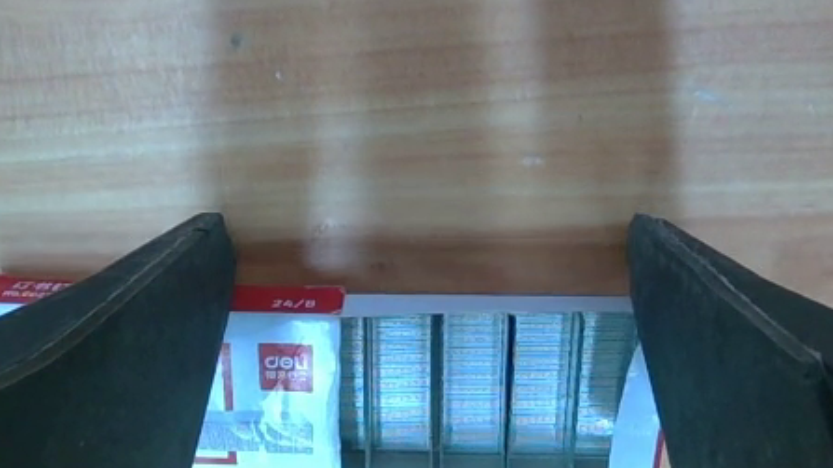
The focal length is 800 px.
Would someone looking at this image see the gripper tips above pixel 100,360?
Yes.

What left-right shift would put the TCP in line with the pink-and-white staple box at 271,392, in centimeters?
2.5 centimeters to the left, roughly.

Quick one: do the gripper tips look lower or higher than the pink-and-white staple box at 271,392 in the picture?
In the picture, the gripper tips appear higher than the pink-and-white staple box at 271,392.

